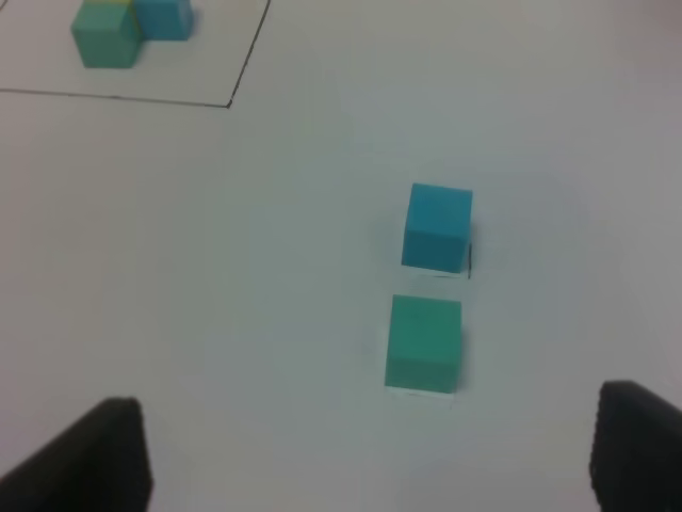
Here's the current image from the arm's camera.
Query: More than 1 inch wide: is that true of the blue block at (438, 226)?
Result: Yes.
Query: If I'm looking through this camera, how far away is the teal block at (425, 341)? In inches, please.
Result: About 14.2 inches.
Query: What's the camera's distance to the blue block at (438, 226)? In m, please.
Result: It's roughly 0.412 meters from the lens.
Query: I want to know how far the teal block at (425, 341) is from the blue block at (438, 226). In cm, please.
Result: 8.5 centimeters or so.
